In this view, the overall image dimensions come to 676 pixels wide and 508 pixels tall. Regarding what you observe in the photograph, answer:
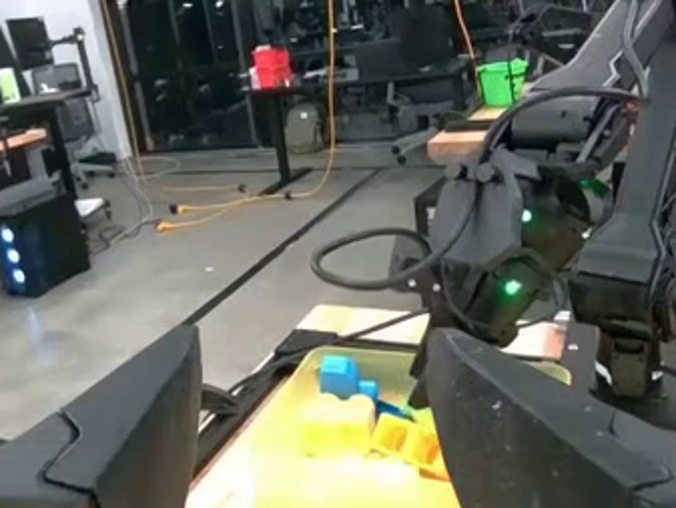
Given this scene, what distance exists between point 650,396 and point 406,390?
0.733 ft

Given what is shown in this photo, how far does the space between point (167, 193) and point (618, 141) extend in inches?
202.89

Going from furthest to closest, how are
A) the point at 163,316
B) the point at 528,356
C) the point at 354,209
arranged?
the point at 354,209
the point at 163,316
the point at 528,356

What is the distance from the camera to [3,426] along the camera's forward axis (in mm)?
2320

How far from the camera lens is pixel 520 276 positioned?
1.595 ft

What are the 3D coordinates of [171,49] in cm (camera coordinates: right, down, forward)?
(-151.9, -186.1, 575.4)

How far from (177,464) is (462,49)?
4776 mm

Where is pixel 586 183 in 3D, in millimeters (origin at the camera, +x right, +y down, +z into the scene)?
(171, -49, 473)

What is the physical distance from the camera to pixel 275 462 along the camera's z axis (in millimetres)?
537

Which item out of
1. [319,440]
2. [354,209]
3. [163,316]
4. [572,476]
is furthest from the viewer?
[354,209]

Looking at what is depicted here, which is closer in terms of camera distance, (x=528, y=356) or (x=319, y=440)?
(x=319, y=440)

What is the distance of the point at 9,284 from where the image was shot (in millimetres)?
3606

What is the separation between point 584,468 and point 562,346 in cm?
72.3

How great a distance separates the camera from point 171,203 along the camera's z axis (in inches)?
199.53

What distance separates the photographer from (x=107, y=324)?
10.178 feet

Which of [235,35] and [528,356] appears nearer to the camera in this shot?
[528,356]

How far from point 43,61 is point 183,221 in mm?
1664

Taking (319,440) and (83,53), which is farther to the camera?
(83,53)

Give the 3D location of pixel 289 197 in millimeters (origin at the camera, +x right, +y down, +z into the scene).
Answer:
(-375, -423, 4894)

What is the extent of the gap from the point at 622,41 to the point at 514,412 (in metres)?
0.518

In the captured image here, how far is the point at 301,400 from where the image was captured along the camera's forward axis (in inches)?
24.98

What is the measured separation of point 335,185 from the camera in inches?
198.09

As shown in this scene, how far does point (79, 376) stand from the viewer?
2.644m
